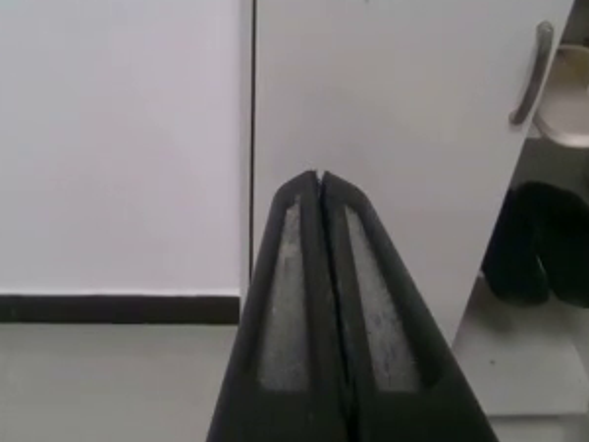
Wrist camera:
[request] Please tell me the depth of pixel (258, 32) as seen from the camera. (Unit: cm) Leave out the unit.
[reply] 44.1
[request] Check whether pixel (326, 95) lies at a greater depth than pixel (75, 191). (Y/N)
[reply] N
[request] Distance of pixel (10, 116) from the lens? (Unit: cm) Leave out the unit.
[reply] 78.3
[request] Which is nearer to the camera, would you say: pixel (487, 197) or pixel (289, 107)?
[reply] pixel (289, 107)
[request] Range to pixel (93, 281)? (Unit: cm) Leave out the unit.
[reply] 98.5
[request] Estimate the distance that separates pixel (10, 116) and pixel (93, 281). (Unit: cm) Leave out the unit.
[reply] 30.3
